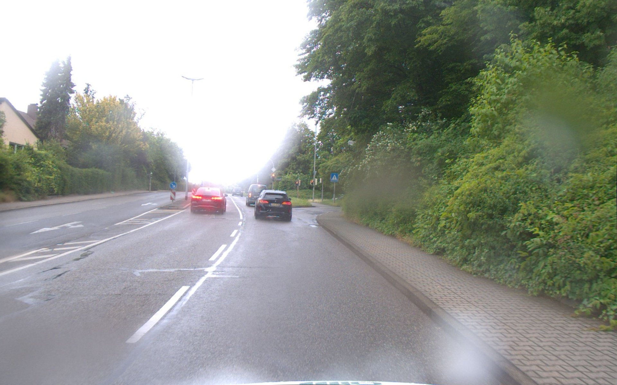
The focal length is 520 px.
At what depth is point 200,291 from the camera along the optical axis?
25.8ft

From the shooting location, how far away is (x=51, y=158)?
36886 mm

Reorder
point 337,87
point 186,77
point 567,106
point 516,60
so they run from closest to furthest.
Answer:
1. point 567,106
2. point 516,60
3. point 337,87
4. point 186,77

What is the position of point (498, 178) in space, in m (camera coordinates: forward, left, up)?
(9.00, -3.21, 0.18)

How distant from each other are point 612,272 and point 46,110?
64.6 metres

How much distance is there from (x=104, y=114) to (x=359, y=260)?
56317 mm

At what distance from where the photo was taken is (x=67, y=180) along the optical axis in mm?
40256

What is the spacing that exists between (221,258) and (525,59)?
8.09 metres

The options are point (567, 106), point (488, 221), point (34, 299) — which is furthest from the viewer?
point (567, 106)

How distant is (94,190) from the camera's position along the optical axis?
48700 mm

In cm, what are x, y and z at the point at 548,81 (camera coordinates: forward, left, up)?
(1191, -539, 236)

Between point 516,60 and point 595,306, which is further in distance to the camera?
point 516,60

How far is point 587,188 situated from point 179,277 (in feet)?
21.7

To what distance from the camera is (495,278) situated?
8.58m

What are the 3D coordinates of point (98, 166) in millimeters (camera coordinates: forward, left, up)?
(57511, 23803, 2392)

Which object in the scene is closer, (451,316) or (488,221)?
(451,316)

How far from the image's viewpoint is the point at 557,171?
833cm

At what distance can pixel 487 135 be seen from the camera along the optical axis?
11802 mm

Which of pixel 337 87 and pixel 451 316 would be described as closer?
pixel 451 316

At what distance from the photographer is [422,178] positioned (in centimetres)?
2025

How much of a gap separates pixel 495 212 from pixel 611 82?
383cm

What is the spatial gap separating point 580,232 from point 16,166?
3362 cm

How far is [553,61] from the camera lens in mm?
11807
